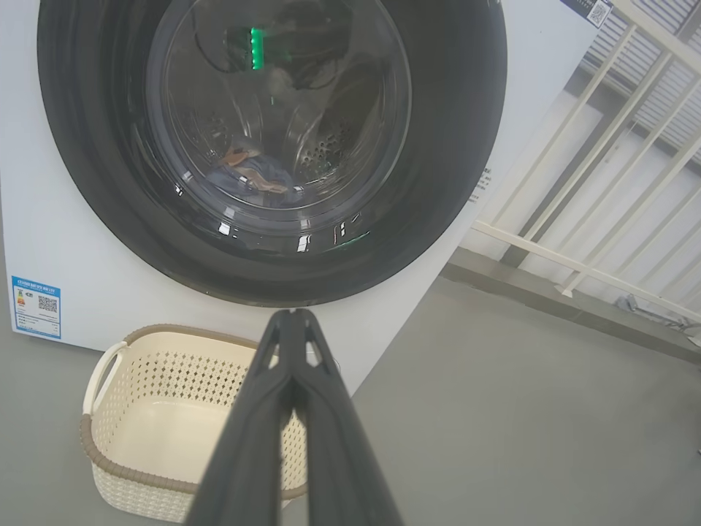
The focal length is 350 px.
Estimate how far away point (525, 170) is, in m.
1.345
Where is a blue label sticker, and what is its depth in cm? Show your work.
Position in the image: (35, 307)
Endpoints: (13, 308), (60, 307)
Span in pixels = sqrt((60 - 13)**2 + (308 - 307)**2) = 47 px
Physical span ~ 6.9 cm
Depth = focal length * physical span / span in pixels = 350 * 6.9 / 47 = 51.4 cm
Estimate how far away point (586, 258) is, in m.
1.581
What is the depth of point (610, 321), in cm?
150.6
